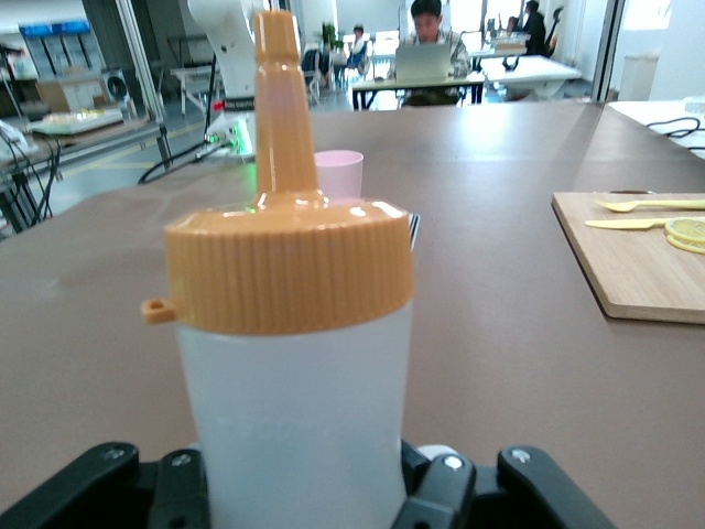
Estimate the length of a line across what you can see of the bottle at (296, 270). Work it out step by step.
Real size ≈ 4.8 cm
Opposite edges: (167, 270), (412, 270)
Size in the image = 412 − 167 = 245 px
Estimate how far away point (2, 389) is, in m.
0.383
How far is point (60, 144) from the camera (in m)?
1.477
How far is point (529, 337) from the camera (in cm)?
39.8
